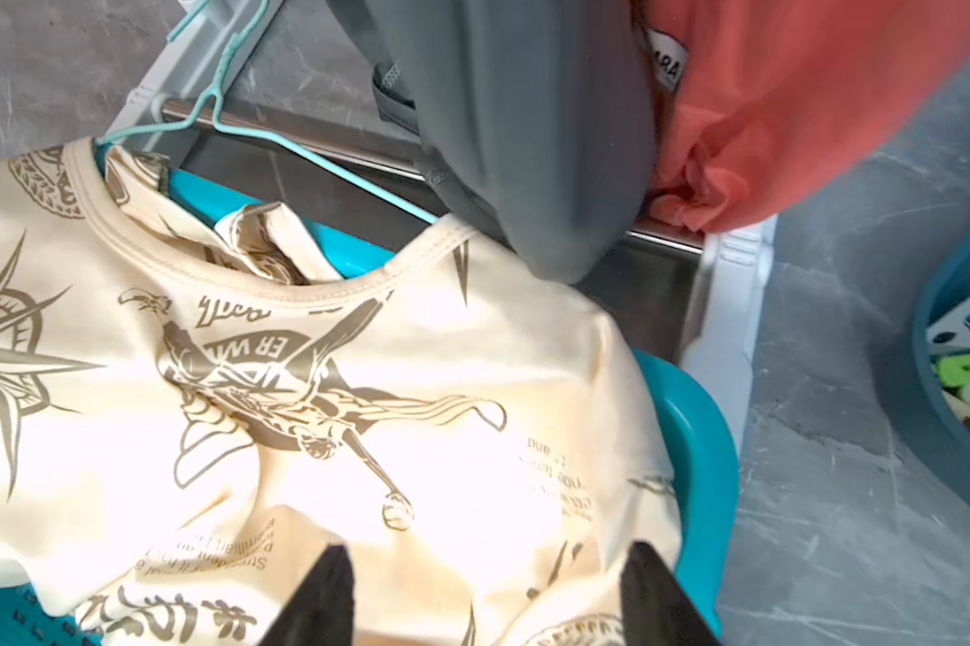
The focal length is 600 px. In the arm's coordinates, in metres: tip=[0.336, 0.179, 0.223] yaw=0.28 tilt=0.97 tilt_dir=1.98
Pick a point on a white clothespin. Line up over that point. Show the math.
White clothespin: at (950, 334)
Going straight down, the gripper lands at: (553, 579)
Gap right in the image ~ 0.185 m
Gap up in the image ~ 0.097 m
Image right, in the arm's axes = (cos(yaw), sin(yaw)) = (cos(0.28), sin(0.28)) = (0.961, 0.276)
Image up, in the arm's axes = (-sin(yaw), cos(yaw)) = (-0.276, 0.961)
Move = gap right * image right + gap up * image up = 0.185 * (0.961, 0.276) + 0.097 * (-0.276, 0.961) = (0.151, 0.144) m
Goal = tip + move = (0.336, 0.179) + (0.151, 0.144) = (0.487, 0.323) m
Distance to move = sqrt(0.151**2 + 0.144**2) = 0.209 m
Already lined up (within 0.02 m)? 0.209 >= 0.02, so no
